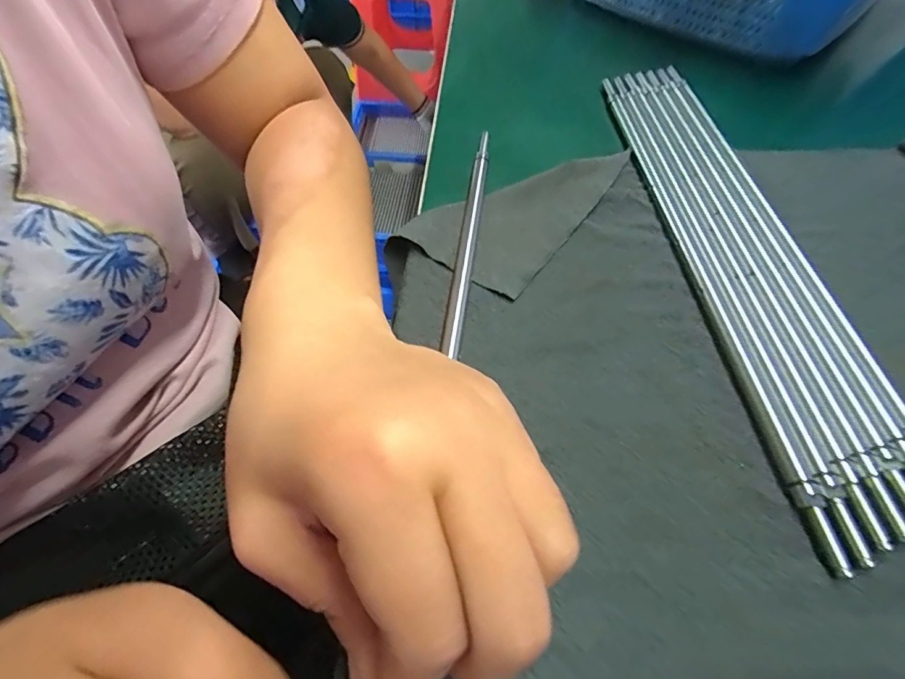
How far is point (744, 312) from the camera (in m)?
0.201
